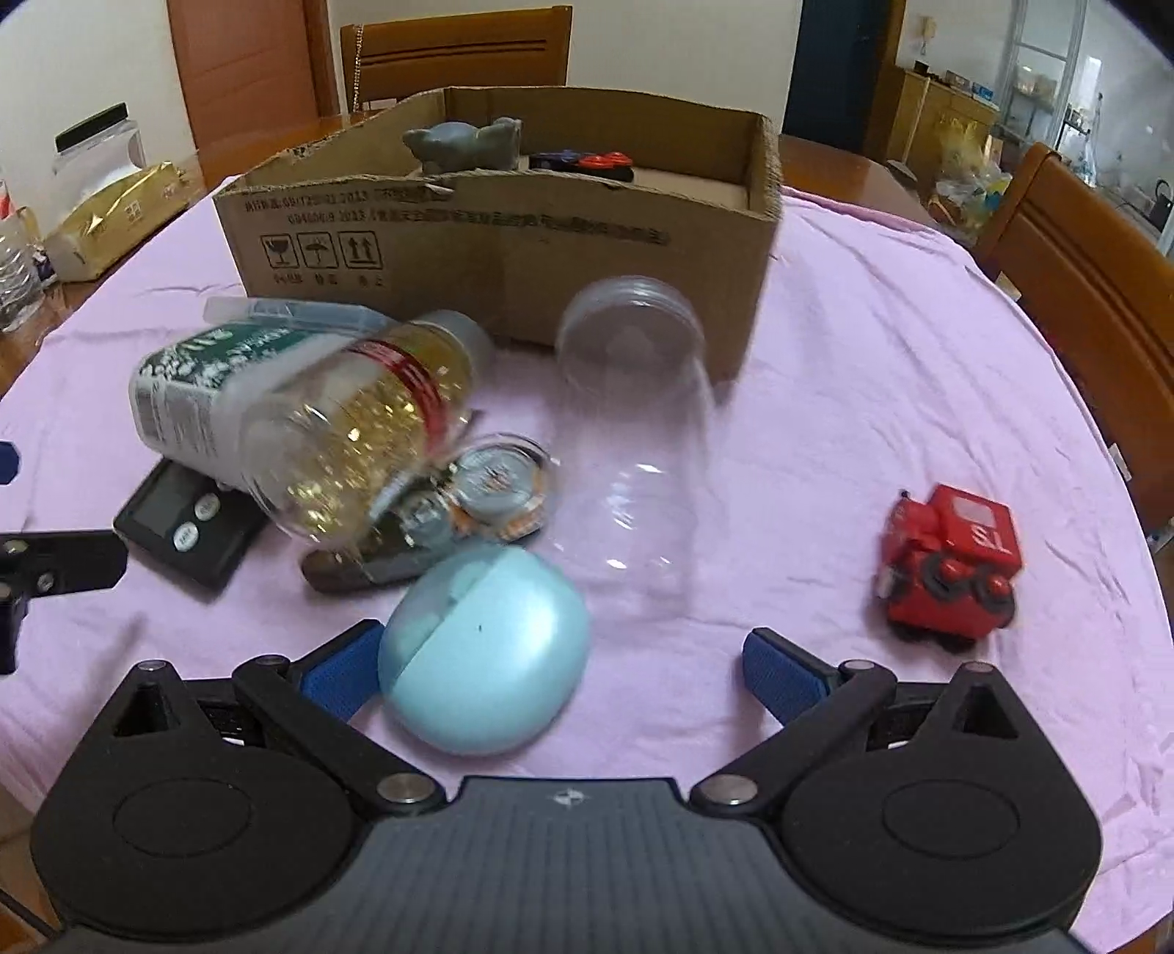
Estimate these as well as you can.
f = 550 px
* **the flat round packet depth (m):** 0.17
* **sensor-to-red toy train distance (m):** 0.13
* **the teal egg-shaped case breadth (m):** 0.05
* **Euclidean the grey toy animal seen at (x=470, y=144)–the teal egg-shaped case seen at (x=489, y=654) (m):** 0.31
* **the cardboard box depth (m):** 0.19
